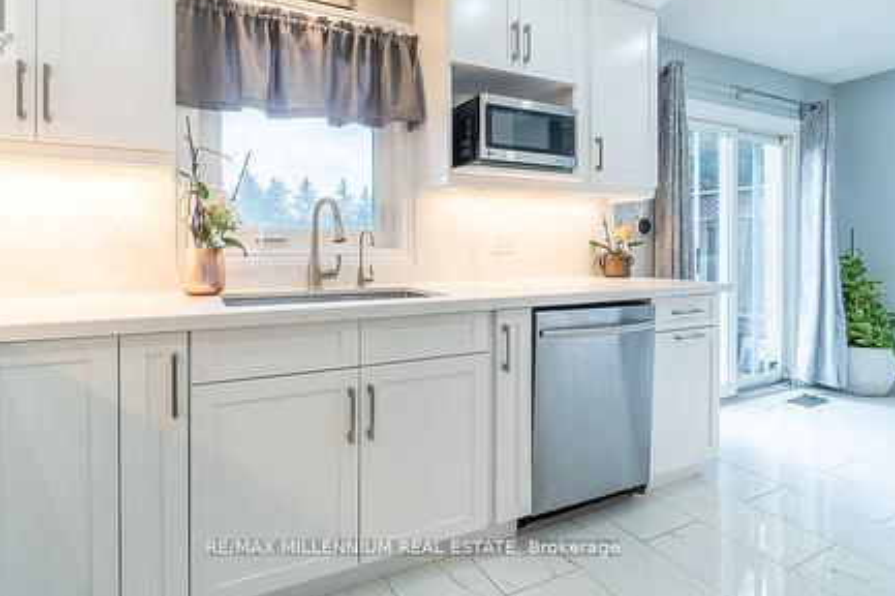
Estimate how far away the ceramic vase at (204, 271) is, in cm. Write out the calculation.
Opposite edges: (204, 247), (204, 296)
Real size: about 17.4 cm
Size in pixels = 296 - 247 = 49 px
Focal length: about 500 px
Distance = focal length * real size / size in pixels = 500 * 17.4 / 49 = 177.6 cm
